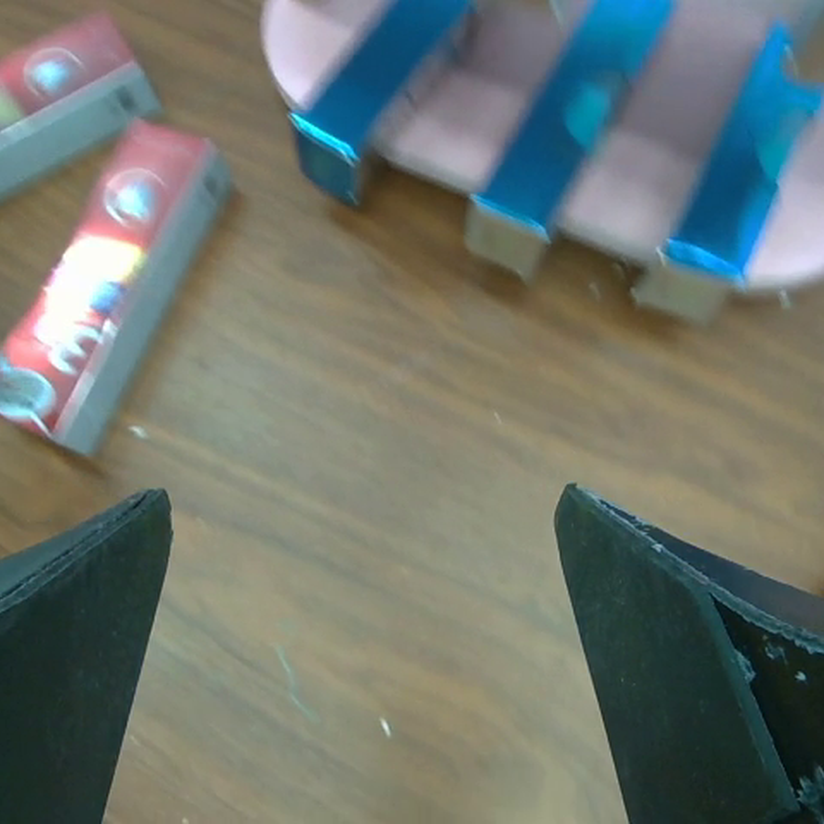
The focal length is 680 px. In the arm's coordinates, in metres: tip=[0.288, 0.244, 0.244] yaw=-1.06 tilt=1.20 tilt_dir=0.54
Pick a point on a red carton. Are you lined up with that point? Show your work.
Red carton: at (66, 364)
Where the gripper would land if it went straight down: (396, 587)
Error right in the picture ≈ -0.176 m
Error up in the picture ≈ 0.114 m
Picture right, in the arm's axes = (cos(yaw), sin(yaw)) = (cos(-1.06), sin(-1.06)) = (0.489, -0.872)
Picture up, in the arm's axes = (-sin(yaw), cos(yaw)) = (0.872, 0.489)
Move = error right × picture right + error up × picture up = -0.176 × (0.489, -0.872) + 0.114 × (0.872, 0.489) = (0.013, 0.209) m
Target = tip + move = (0.288, 0.244) + (0.013, 0.209) = (0.301, 0.453) m
Distance to move = √(0.013² + 0.209²) = 0.209 m
Lined up (within 0.02 m)? 0.209 ≥ 0.02, so no
